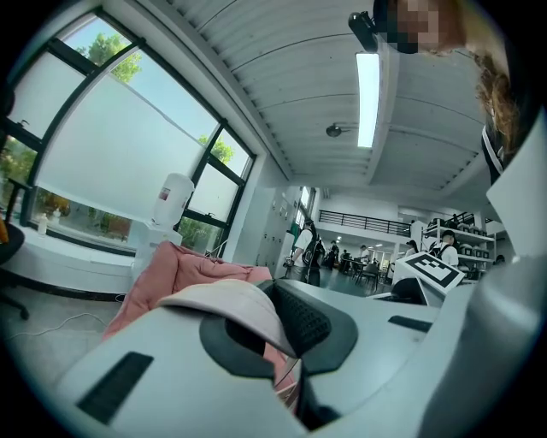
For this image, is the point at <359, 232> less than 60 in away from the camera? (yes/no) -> No.
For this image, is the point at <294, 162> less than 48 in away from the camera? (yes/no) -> No.
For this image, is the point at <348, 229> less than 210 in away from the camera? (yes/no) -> Yes.
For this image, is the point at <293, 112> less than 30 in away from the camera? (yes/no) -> No.
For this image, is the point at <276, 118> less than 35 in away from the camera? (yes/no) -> No.
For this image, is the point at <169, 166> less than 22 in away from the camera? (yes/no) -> No.
